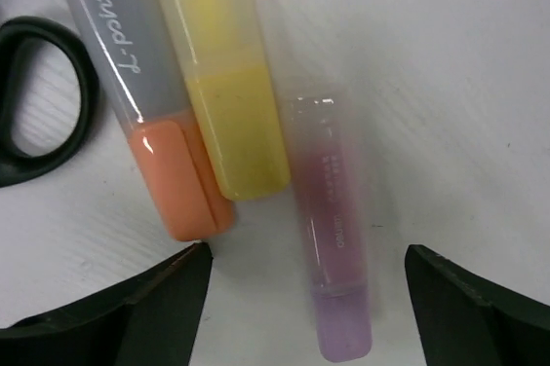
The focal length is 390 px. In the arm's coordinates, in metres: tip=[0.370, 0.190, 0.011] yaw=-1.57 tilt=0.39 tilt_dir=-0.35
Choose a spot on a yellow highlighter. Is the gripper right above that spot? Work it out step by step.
Yellow highlighter: pixel (208, 2)
Spot straight below the gripper: (305, 251)
Offset right in the picture ≈ -0.026 m
Offset up in the picture ≈ 0.087 m
Picture right, in the arm's axes = (cos(yaw), sin(yaw)) = (cos(-1.57), sin(-1.57)) = (0.001, -1.000)
Picture up, in the arm's axes = (-sin(yaw), cos(yaw)) = (1.000, 0.001)
Move = offset right × picture right + offset up × picture up = -0.026 × (0.001, -1.000) + 0.087 × (1.000, 0.001) = (0.087, 0.026) m
Target = tip + move = (0.370, 0.190) + (0.087, 0.026) = (0.457, 0.216) m
Length of the move = √(0.087² + 0.026²) = 0.091 m
Lined up (within 0.02 m)? 0.091 ≥ 0.02, so no
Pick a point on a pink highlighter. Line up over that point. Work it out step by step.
Pink highlighter: pixel (321, 161)
Spot straight below the gripper: (305, 251)
Offset right in the picture ≈ 0.005 m
Offset up in the picture ≈ 0.040 m
Picture right, in the arm's axes = (cos(yaw), sin(yaw)) = (cos(-1.57), sin(-1.57)) = (0.001, -1.000)
Picture up, in the arm's axes = (-sin(yaw), cos(yaw)) = (1.000, 0.001)
Move = offset right × picture right + offset up × picture up = 0.005 × (0.001, -1.000) + 0.040 × (1.000, 0.001) = (0.040, -0.005) m
Target = tip + move = (0.370, 0.190) + (0.040, -0.005) = (0.410, 0.185) m
Length of the move = √(0.040² + (-0.005)²) = 0.040 m
Lined up already (within 0.02 m)? 0.040 ≥ 0.02, so no
